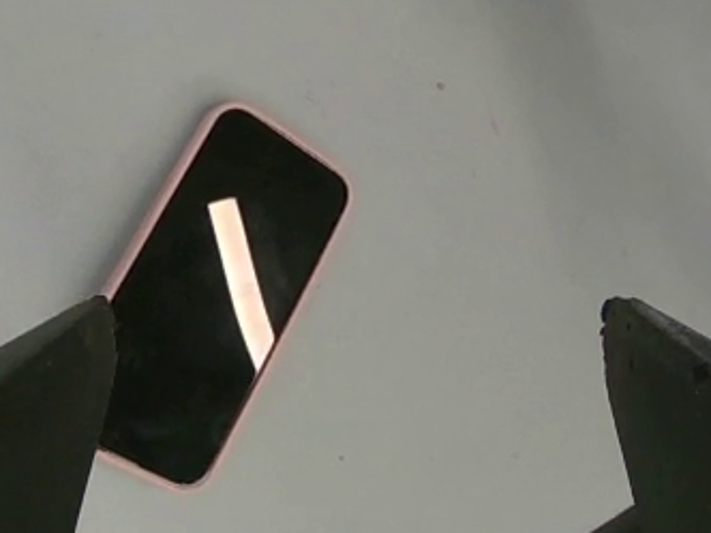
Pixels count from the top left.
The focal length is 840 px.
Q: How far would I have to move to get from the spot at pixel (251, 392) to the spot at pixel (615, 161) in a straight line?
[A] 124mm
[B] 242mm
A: B
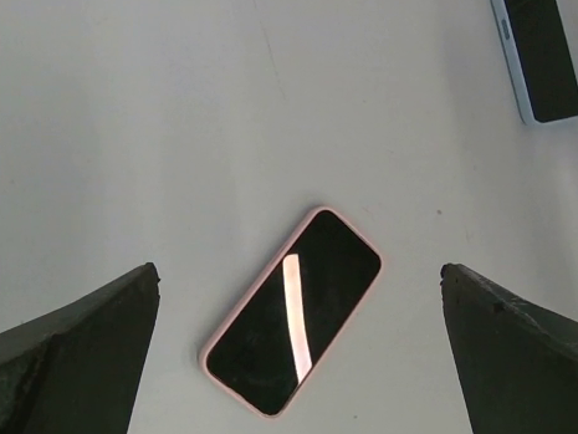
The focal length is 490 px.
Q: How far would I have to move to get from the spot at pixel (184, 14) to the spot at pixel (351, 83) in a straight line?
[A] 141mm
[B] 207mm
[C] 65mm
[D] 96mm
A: A
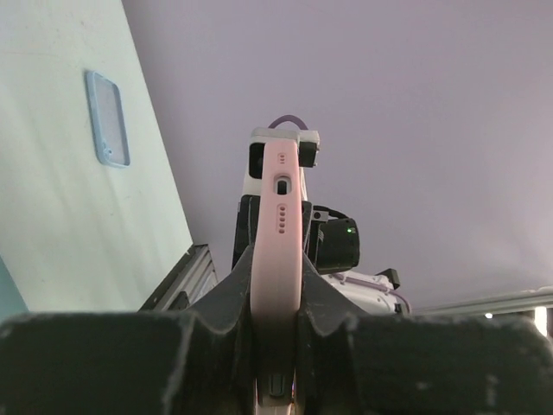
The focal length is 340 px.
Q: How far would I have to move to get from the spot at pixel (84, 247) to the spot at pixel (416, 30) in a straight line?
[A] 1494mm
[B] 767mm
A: B
